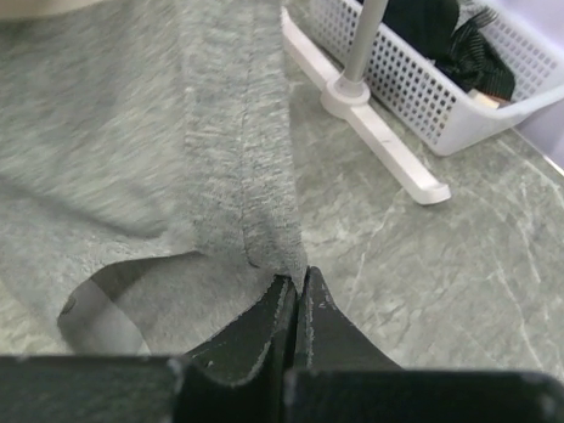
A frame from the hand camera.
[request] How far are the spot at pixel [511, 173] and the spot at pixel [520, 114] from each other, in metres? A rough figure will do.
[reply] Roughly 0.12 m
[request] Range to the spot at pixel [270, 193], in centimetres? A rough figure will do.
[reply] Roughly 12 cm
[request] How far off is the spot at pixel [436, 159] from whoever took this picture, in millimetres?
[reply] Roughly 576 mm
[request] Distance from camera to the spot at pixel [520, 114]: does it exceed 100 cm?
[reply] Nope
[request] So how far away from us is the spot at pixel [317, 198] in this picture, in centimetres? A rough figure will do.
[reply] Roughly 50 cm
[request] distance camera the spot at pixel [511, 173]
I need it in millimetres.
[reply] Roughly 592 mm
